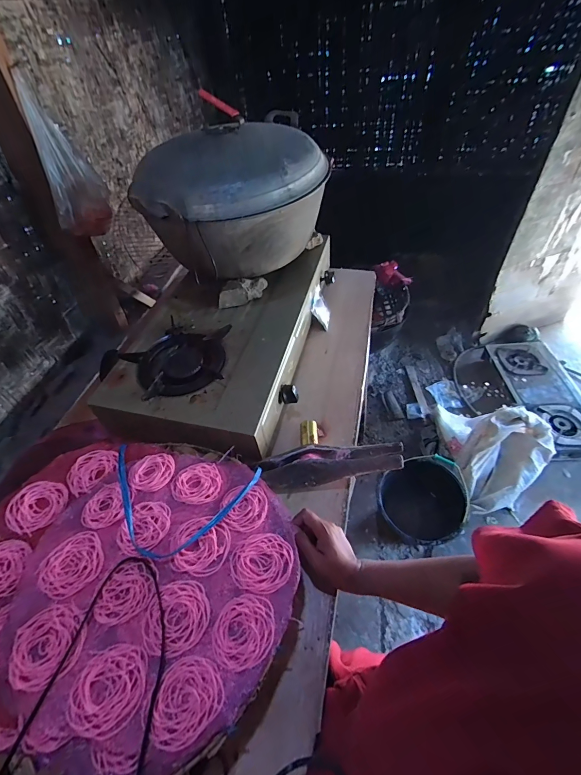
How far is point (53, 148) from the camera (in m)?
0.74
